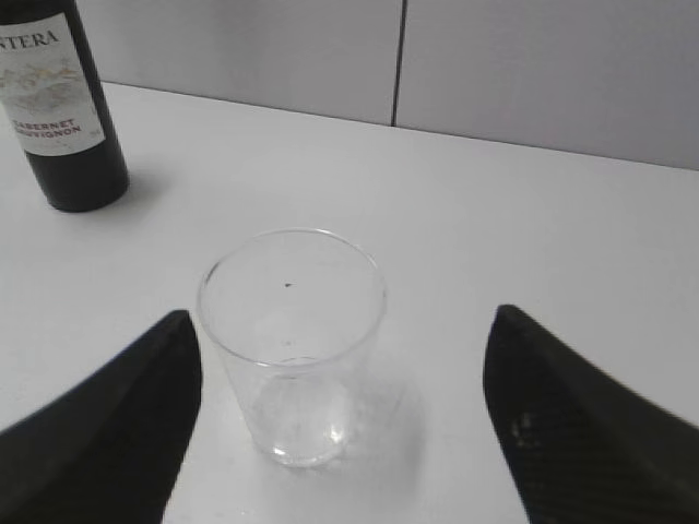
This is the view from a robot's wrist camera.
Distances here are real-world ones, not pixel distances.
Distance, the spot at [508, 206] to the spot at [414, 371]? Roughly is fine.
16 centimetres.

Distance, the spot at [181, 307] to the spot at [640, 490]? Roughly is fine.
29 centimetres.

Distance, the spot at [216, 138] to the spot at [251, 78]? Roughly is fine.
8 centimetres.

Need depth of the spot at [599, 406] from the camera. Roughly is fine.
8 centimetres.

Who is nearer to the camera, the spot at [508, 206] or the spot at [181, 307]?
The spot at [181, 307].

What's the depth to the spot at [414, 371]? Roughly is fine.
29 centimetres.

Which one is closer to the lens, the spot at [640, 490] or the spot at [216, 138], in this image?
The spot at [640, 490].

